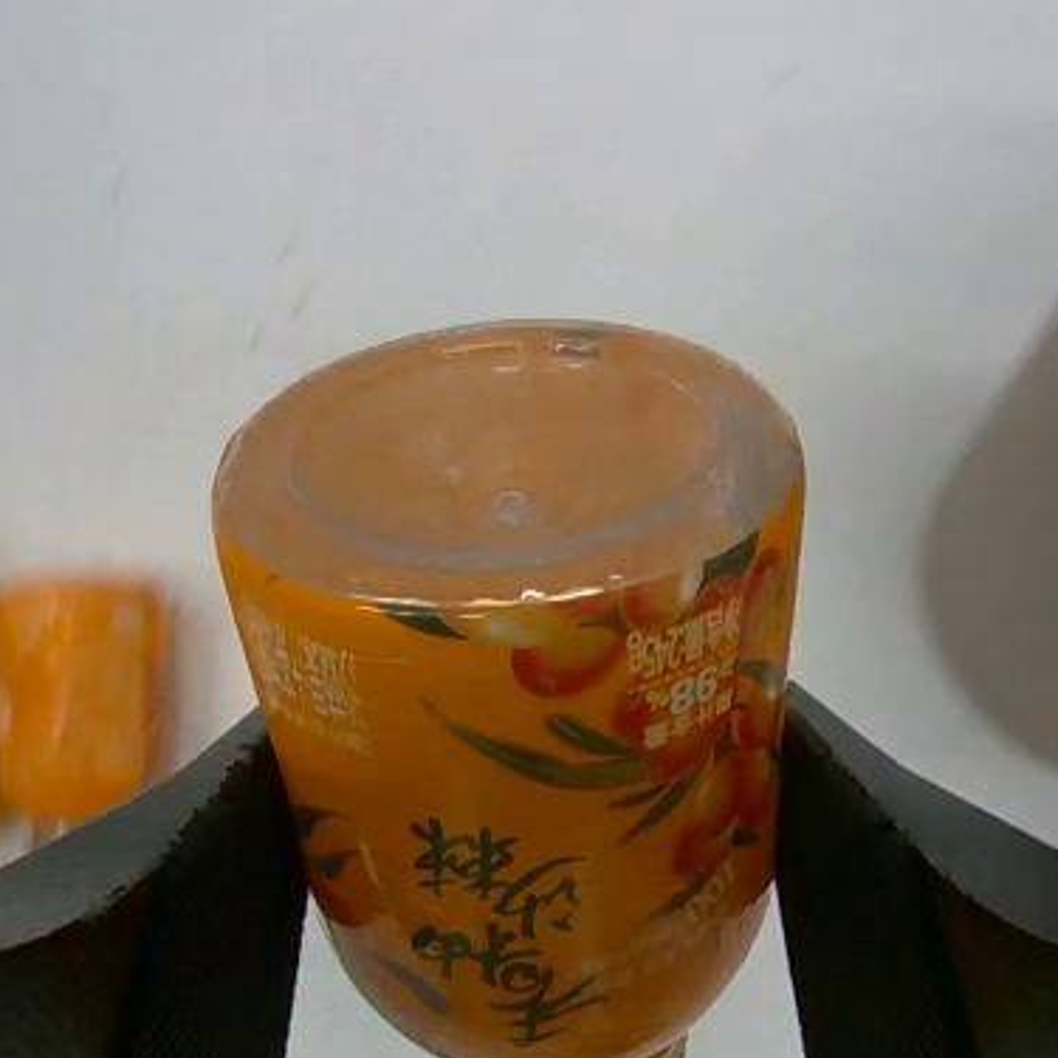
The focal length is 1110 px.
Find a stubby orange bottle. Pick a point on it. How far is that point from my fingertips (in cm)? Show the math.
Where the fingertips would meet: at (548, 684), depth: about 14.9 cm
Stubby orange bottle: at (523, 706), depth: about 9.3 cm
Forward = object depth - fingertip depth = 9.3 - 14.9 = -5.6 cm
Right of the fingertips: about -0.2 cm
Down from the fingertips: about -0.5 cm
Total distance = sqrt(forward^2 + right^2 + down^2) = sqrt((-5.6)^2 + (-0.2)^2 + (-0.5)^2) = 5.6 cm
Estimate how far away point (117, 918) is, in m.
0.077
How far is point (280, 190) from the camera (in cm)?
50.0
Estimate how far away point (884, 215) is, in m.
0.479
